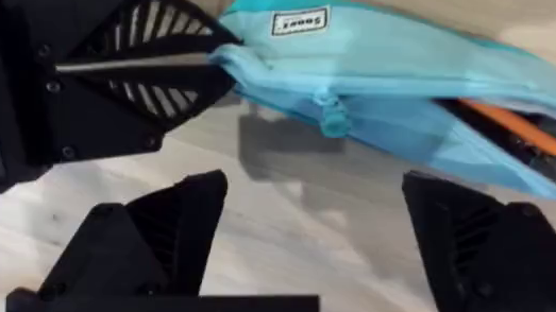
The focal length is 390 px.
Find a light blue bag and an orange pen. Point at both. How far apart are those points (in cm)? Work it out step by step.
Light blue bag: at (415, 69), depth ≈ 18.0 cm
Orange pen: at (510, 127), depth ≈ 22.5 cm
Gap across the image ≈ 7.1 cm
Depth gap = 22.5 − 18.0 = 4.5 cm
Distance = √(gap across the image² + depth gap²) = √(7.1² + 4.5²) = 8.4 cm
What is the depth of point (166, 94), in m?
0.195
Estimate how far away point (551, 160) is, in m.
0.233
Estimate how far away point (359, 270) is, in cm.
32.5
